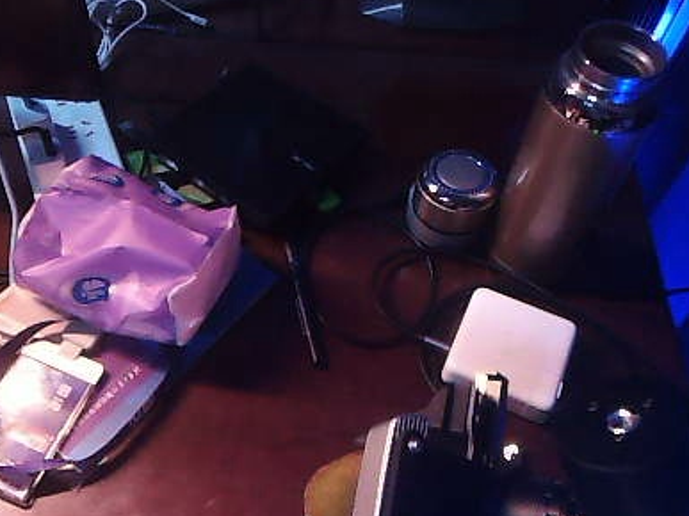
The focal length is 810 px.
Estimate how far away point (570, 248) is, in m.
0.615
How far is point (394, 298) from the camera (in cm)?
64.1
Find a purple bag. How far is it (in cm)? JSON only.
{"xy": [116, 251], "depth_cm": 54.8}
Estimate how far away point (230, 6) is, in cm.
84.3
